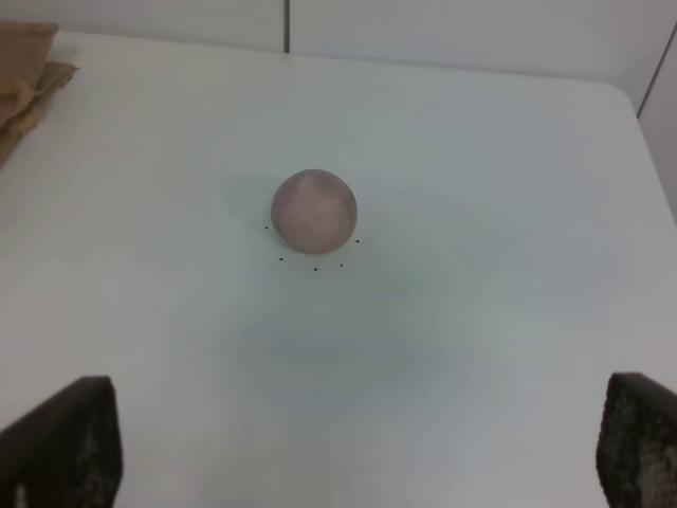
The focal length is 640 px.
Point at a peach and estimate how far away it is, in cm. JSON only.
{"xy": [314, 210], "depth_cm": 47.5}
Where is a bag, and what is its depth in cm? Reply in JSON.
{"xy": [26, 74], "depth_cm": 61.4}
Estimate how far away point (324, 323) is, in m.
0.47
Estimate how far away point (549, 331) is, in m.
0.48
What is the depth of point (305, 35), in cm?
72.6
